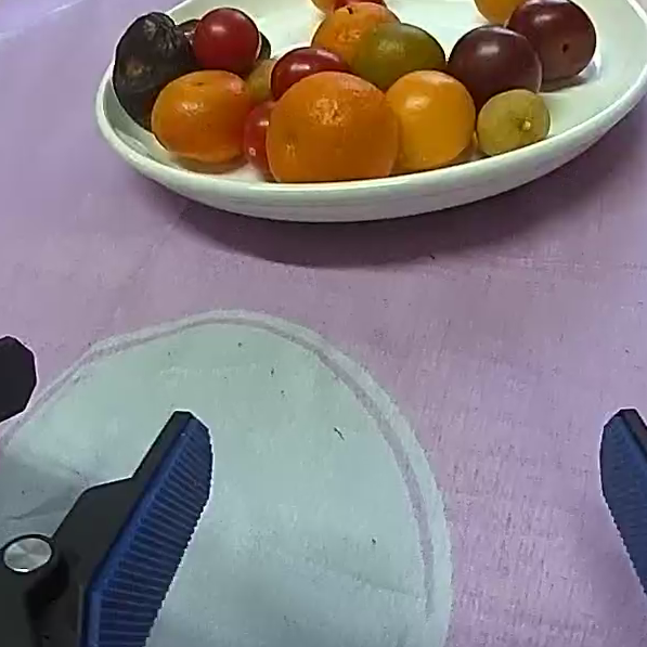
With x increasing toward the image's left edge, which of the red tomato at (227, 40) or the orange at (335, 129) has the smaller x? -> the orange
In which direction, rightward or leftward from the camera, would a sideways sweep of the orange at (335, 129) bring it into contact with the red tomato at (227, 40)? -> leftward
